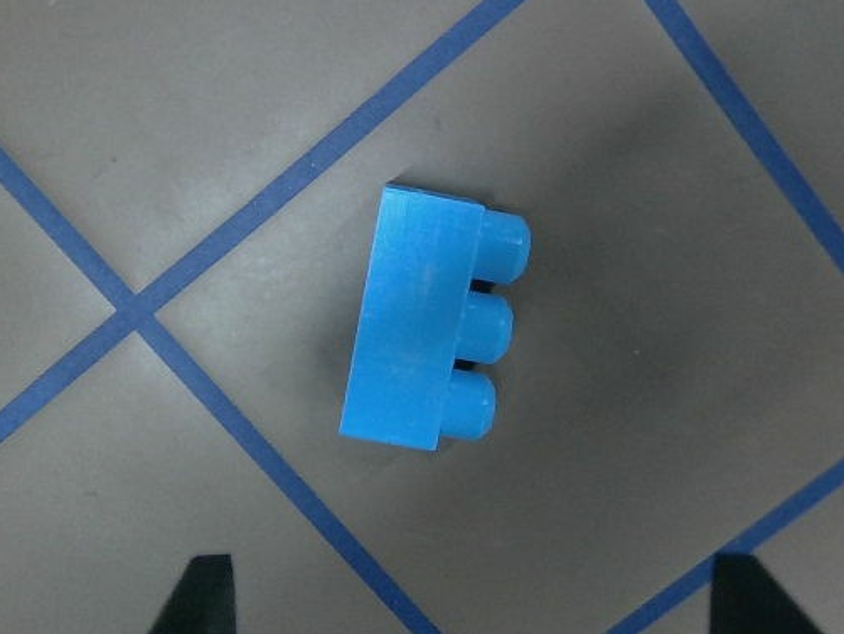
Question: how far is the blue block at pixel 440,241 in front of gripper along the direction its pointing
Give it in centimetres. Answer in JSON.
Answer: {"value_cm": 12.8}

